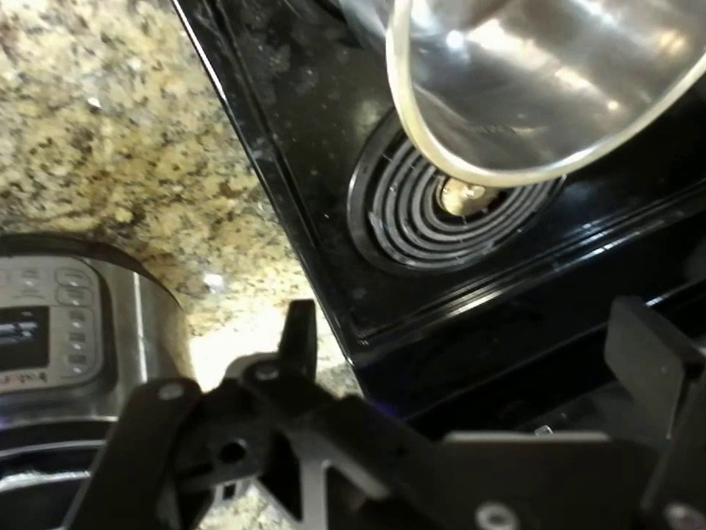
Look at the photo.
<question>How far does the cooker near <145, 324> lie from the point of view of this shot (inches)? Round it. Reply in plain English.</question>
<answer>Close to 16 inches.</answer>
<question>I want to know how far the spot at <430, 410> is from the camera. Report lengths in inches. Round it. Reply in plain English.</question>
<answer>Approximately 21 inches.</answer>
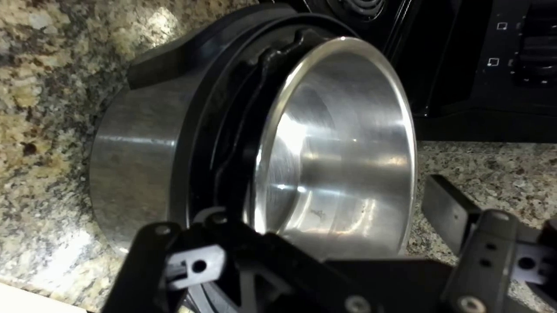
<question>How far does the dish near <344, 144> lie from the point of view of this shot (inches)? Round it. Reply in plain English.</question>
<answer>Close to 12 inches.</answer>
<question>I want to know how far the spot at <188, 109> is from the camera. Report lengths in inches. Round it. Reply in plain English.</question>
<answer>Approximately 7 inches.</answer>
